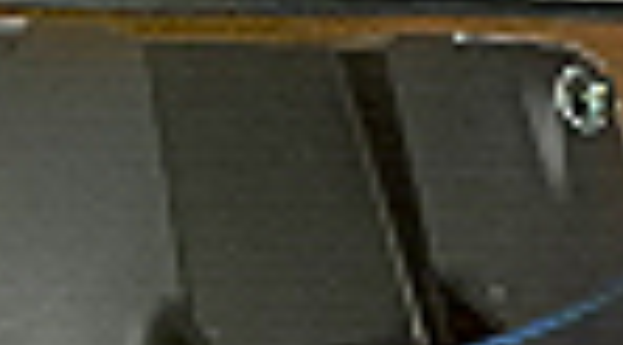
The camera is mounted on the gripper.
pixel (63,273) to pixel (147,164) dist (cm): 8.9
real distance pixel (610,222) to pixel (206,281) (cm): 34.6
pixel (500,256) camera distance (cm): 59.3
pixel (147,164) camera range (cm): 47.1
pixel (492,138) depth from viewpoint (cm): 62.2
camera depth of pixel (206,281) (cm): 49.7
